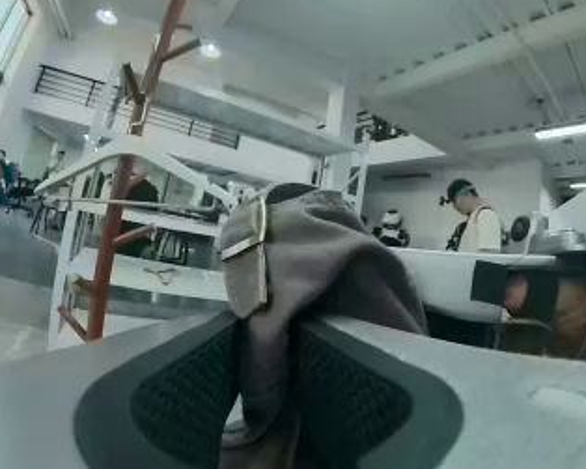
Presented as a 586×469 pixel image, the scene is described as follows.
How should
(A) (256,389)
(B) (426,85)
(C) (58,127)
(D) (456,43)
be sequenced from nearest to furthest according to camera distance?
(A) (256,389)
(D) (456,43)
(B) (426,85)
(C) (58,127)

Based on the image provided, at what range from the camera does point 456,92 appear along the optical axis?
278.0 cm

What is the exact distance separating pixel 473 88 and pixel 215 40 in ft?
9.225

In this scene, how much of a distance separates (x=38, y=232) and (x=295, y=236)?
4.396 meters

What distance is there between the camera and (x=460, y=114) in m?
3.326

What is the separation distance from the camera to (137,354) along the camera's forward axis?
72mm

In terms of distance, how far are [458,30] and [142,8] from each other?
274.5 centimetres

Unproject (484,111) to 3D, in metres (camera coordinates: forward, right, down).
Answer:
(3.070, 2.522, -1.460)

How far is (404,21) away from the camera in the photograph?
186.4cm

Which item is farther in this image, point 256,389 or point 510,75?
point 510,75

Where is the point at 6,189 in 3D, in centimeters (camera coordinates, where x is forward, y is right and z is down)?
(320.8, -454.9, -45.0)

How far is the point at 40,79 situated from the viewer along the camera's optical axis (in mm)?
4344

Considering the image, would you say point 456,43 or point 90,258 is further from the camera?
point 456,43

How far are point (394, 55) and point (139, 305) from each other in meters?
3.350

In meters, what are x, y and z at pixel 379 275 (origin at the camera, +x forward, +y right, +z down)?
(0.119, 0.036, 0.018)

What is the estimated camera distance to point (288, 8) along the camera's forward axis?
6.192ft

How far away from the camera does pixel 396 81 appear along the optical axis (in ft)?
8.941

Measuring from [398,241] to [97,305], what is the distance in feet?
16.820

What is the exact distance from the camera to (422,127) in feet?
11.703

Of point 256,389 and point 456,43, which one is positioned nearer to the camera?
point 256,389

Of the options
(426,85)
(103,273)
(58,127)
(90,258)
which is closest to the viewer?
(103,273)

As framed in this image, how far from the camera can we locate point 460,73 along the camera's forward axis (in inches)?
86.45

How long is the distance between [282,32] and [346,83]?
87.6 centimetres
